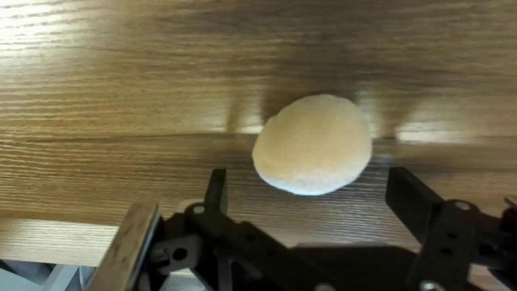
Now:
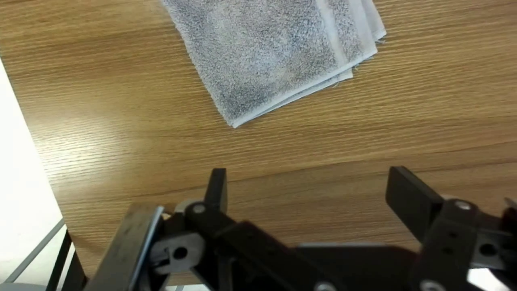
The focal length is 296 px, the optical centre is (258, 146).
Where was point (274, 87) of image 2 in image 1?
out of view
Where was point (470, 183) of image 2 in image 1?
hidden
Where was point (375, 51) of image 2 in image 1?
out of view
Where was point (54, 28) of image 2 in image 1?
out of view
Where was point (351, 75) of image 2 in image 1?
out of view
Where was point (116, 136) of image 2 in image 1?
out of view
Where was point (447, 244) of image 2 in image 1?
on the gripper
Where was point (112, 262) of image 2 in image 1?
on the gripper
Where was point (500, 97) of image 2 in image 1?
out of view
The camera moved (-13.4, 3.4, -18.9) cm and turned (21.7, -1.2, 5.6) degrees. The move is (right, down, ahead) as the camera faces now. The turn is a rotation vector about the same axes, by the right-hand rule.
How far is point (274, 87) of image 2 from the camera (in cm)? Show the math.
Same point in image 1: out of view, so can't triangulate
Depth by eye ~ 32.1 cm
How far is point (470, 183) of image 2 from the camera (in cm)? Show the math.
Same point in image 1: hidden, so can't triangulate
Depth by eye ~ 33.5 cm
